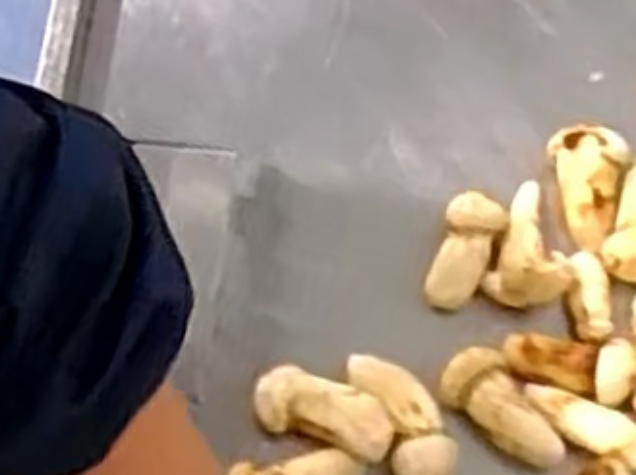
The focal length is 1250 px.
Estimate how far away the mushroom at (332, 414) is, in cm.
51.4
